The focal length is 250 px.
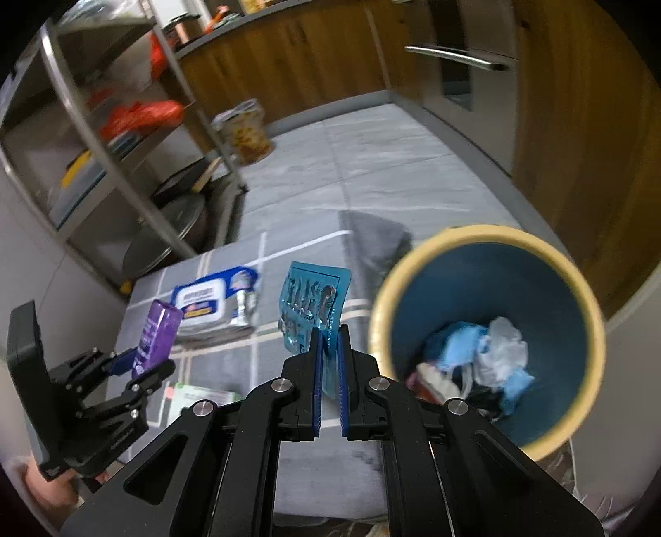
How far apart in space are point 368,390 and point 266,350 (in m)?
0.239

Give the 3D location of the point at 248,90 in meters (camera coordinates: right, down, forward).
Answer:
(-0.461, -1.012, 1.086)

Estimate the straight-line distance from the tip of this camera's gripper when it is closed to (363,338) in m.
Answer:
0.136

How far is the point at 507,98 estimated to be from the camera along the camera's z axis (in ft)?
1.185

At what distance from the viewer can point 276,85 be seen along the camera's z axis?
3.590ft

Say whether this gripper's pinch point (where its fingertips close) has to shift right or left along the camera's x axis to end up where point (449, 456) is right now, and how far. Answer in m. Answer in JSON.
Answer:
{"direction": "right", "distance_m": 0.029}

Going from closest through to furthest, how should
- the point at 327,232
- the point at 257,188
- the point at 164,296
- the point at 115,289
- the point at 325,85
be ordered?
1. the point at 327,232
2. the point at 164,296
3. the point at 115,289
4. the point at 257,188
5. the point at 325,85

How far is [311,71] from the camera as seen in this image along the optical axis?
105.6cm

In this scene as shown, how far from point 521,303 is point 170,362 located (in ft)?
1.403

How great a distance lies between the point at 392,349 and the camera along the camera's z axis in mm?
241

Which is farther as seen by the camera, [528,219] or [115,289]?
[115,289]

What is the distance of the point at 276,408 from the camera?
0.065 meters

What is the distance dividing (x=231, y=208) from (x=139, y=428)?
801 mm

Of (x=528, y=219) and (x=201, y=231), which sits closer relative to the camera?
(x=528, y=219)

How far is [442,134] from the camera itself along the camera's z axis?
82.0 cm

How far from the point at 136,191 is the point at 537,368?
0.754m

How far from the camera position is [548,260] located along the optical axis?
0.213m

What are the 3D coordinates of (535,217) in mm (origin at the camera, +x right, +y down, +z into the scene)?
(486, -131, 451)

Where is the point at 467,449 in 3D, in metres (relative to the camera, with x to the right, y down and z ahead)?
(0.032, 0.042, 0.043)

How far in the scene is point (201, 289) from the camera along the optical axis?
13.30 inches

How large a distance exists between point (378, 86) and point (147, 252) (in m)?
1.414

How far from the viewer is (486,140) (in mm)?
542

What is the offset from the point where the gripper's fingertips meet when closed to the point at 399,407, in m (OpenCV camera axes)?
(0.018, 0.002, -0.066)

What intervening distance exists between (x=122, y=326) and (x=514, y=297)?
2.380ft

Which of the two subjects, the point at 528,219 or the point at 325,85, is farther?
the point at 325,85

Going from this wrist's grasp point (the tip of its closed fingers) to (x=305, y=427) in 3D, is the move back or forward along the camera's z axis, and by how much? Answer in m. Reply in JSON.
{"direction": "back", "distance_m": 0.067}

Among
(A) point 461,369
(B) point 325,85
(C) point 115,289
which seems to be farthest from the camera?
(B) point 325,85
